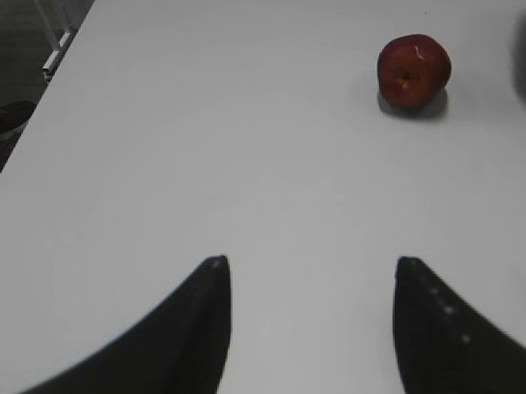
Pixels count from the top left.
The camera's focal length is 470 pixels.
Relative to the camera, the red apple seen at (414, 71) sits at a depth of 46 cm.
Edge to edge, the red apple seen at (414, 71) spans 7 cm.
